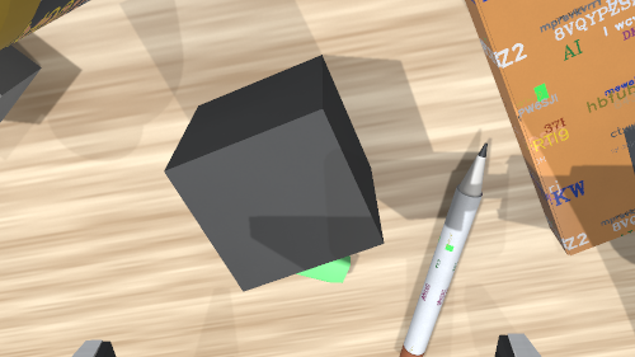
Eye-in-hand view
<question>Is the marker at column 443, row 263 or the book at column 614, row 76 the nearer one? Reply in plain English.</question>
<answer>Looks like the book.</answer>
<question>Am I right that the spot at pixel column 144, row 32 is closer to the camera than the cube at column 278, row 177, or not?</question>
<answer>No</answer>
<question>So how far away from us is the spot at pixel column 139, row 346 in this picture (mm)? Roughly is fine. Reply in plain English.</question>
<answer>Maybe 310 mm.</answer>
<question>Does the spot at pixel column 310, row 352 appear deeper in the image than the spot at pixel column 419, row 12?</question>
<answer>Yes</answer>
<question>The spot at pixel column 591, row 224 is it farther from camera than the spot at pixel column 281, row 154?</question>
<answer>Yes</answer>
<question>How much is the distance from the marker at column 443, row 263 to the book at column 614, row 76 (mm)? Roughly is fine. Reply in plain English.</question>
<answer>My estimate is 115 mm.</answer>
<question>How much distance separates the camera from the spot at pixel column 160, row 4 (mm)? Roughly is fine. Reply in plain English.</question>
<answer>Its depth is about 214 mm.</answer>
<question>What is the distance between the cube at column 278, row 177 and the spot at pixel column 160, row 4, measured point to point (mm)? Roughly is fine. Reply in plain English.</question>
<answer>89 mm</answer>
